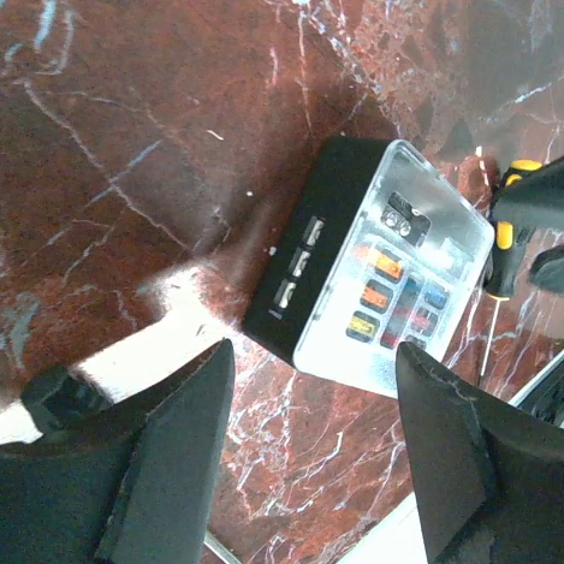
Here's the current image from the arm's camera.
1. Relative to the gripper, is the screwdriver on the left? Reply YES or NO.
NO
2. Would the screwdriver remain out ahead of the end effector after it moves 6 inches forward? Reply YES or NO.
NO
